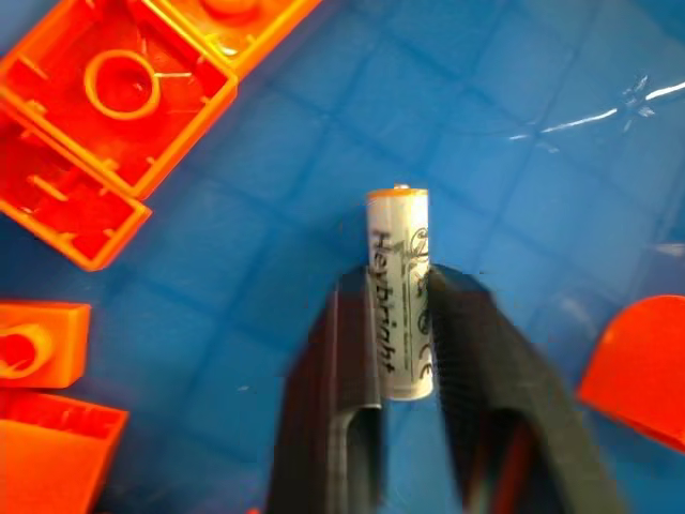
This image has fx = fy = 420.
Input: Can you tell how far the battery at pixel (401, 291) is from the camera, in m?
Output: 0.093 m.
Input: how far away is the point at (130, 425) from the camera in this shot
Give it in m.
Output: 0.099 m.
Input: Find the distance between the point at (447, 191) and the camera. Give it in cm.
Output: 12.0 cm.
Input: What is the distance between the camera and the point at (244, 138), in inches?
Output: 4.1 in.
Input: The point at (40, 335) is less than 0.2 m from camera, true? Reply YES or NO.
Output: YES.
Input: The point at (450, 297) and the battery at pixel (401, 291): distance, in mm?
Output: 14 mm.
